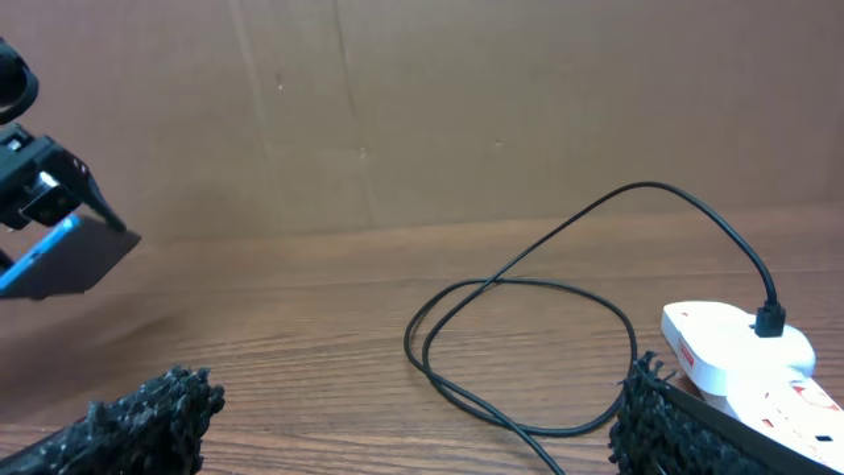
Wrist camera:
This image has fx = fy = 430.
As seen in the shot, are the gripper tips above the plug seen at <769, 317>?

No.

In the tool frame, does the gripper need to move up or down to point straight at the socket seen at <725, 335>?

The gripper should go down.

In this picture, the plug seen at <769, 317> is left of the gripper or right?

Confirmed: right.

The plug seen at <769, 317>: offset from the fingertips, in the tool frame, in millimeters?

Move the gripper 220 millimeters to the right, 86 millimeters down and 151 millimeters forward.

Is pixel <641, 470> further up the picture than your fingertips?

No.

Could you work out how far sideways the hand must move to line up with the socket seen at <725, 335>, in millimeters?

202 millimeters to the right, roughly.

